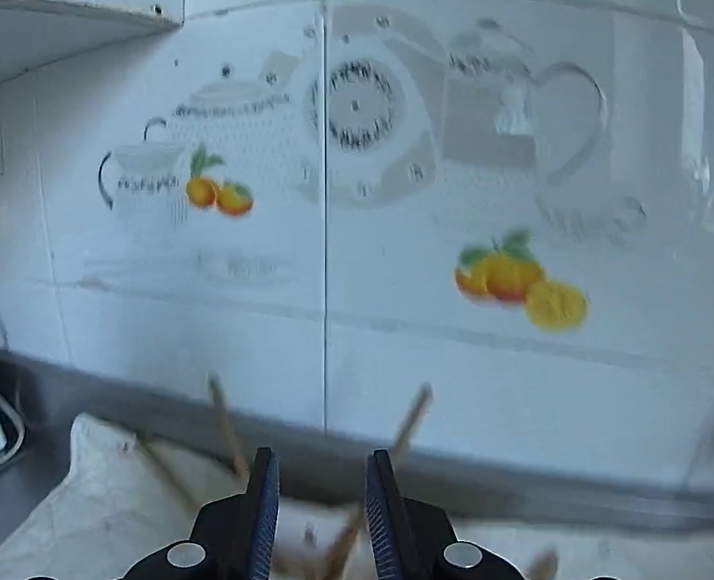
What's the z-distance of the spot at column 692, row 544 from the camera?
0.302 m

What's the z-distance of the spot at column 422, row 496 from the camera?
0.385 m

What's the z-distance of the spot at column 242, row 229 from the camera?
0.391 m

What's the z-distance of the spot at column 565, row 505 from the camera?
0.352 m

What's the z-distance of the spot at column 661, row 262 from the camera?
0.299 m

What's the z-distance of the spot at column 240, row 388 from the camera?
0.441 m

